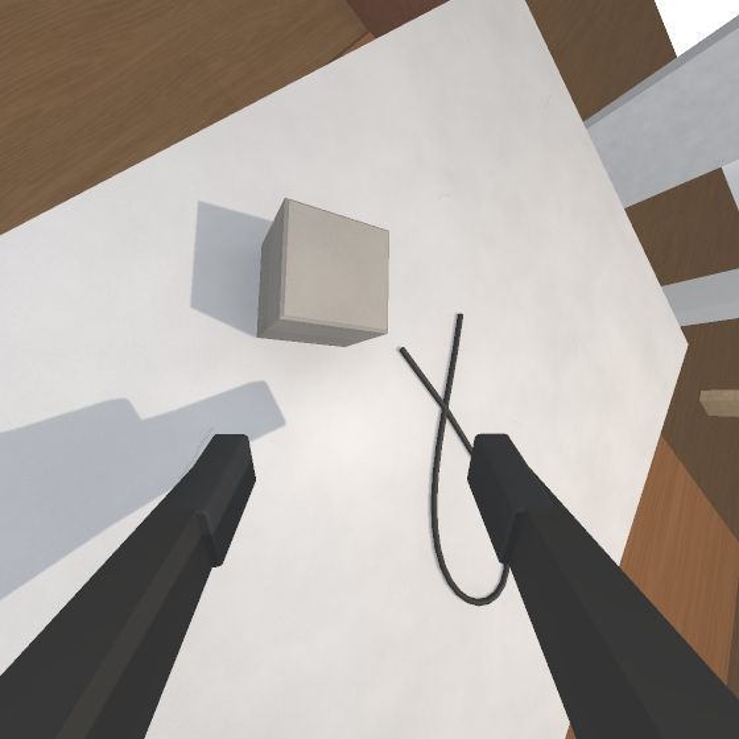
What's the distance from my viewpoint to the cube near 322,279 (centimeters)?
11.1 cm.

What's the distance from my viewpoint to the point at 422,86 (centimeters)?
19.7 cm.

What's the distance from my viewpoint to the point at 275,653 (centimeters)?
13.4 cm.

